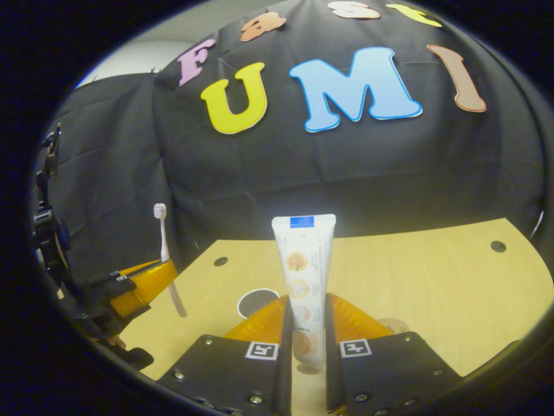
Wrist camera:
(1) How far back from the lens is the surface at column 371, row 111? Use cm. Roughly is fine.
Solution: The camera is 40 cm from the surface at column 371, row 111.
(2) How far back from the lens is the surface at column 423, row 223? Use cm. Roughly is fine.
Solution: The camera is 44 cm from the surface at column 423, row 223.
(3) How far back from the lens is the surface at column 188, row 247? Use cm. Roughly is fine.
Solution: The camera is 101 cm from the surface at column 188, row 247.
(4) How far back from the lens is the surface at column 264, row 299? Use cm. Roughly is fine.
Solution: The camera is 27 cm from the surface at column 264, row 299.
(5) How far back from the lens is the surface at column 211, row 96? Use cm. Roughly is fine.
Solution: The camera is 63 cm from the surface at column 211, row 96.
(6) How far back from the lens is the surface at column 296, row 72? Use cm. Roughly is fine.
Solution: The camera is 46 cm from the surface at column 296, row 72.
